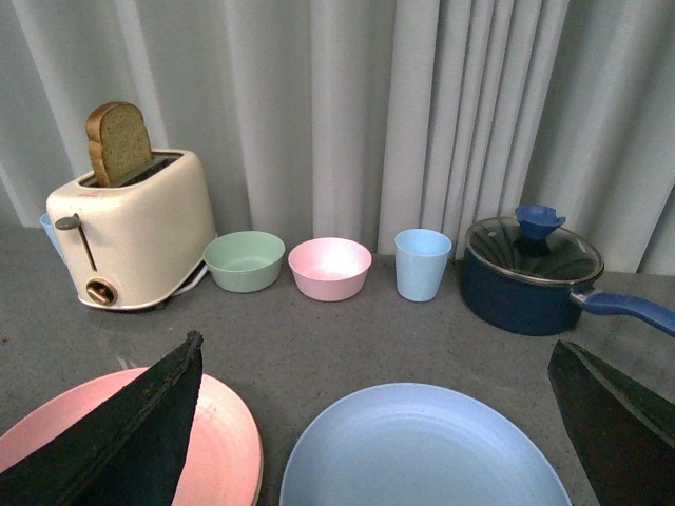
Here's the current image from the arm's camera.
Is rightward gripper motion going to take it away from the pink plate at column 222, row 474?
yes

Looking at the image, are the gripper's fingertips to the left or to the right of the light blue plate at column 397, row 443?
left

